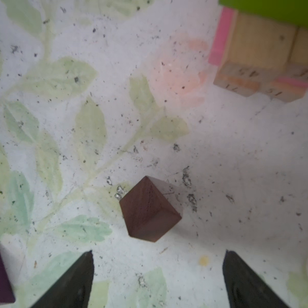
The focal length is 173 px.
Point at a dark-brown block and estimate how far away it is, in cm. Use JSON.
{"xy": [148, 210], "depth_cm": 11.2}
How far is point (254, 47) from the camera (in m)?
0.071
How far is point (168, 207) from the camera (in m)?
0.117
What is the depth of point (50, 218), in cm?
14.1
